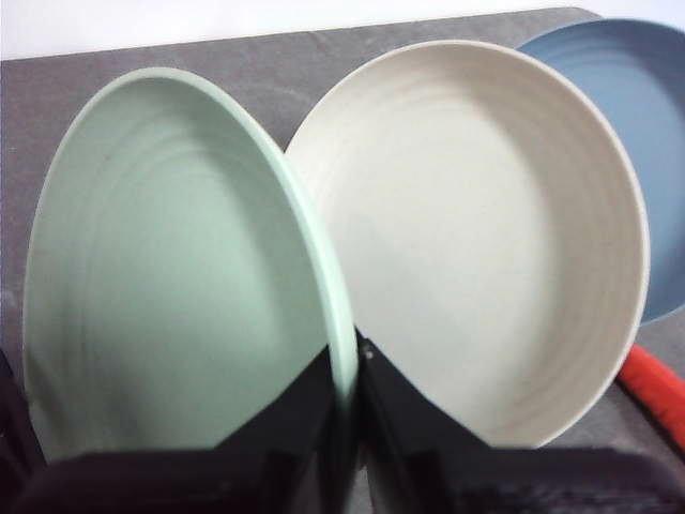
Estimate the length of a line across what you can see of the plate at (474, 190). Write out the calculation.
Physical size: about 18.6 cm
Edges: (344, 80), (619, 364)
Apparent size = sqrt((619 - 344)^2 + (364 - 80)^2) = 395 px
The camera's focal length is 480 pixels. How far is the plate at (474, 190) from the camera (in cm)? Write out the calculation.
Depth = focal length * physical size / apparent size = 480 * 18.6 / 395 = 22.6 cm
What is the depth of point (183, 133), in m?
0.16
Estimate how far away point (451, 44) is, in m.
0.22
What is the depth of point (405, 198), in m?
0.26
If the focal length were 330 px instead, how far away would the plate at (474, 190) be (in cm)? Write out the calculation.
Depth = focal length * physical size / apparent size = 330 * 18.6 / 395 = 15.5 cm
